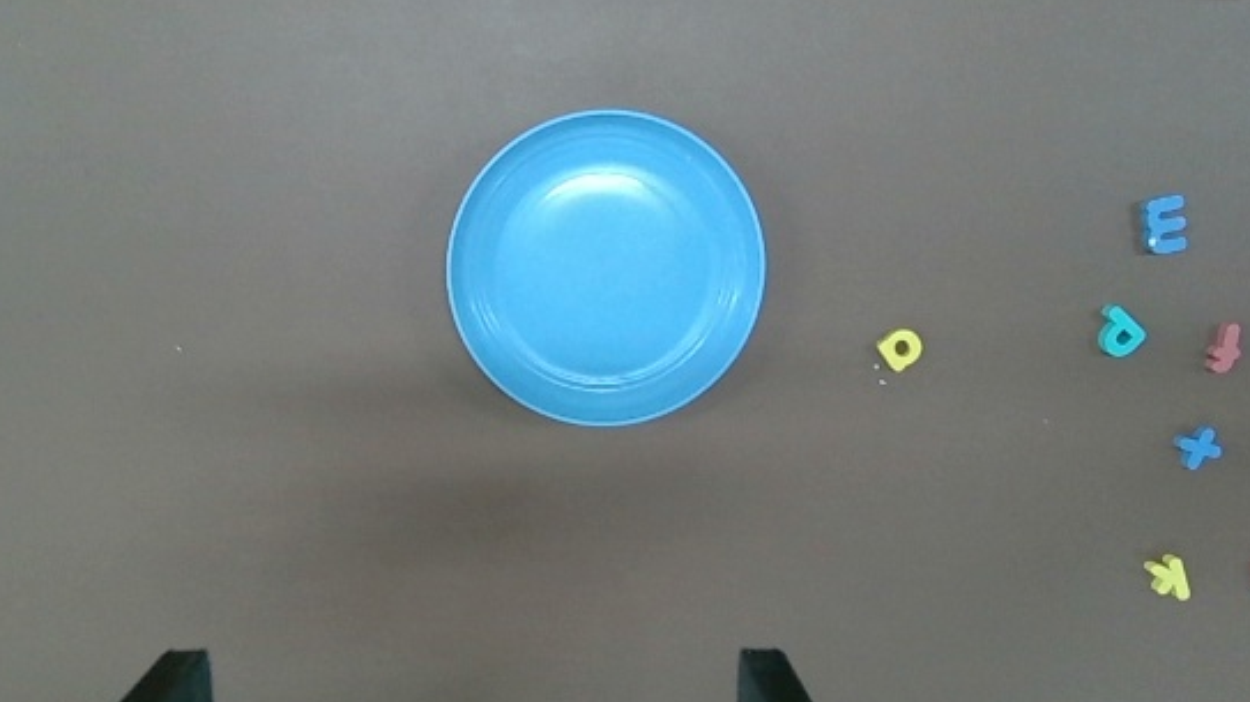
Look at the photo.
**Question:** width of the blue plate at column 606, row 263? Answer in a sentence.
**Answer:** The width across the blue plate at column 606, row 263 works out to 19.6 cm.

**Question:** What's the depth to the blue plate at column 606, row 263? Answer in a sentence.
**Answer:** Relative to the camera, the blue plate at column 606, row 263 sits at a depth of 57.0 cm.

